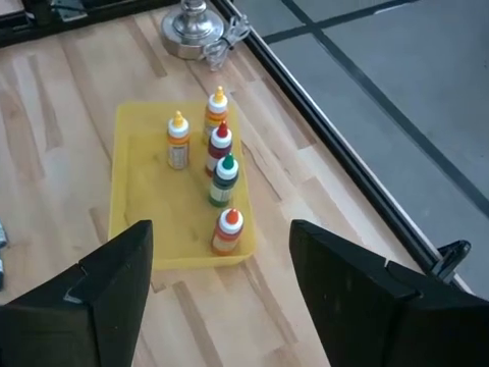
### Judging by the image, which way, down or up, should the yellow tray at x=159, y=193 go to reach the orange bottle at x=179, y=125?
up

### is the yellow tray at x=159, y=193 on the left or right of the robot's hand in this shot?
left

### Which side of the jaws is the orange bottle on in the picture, left or right?
left

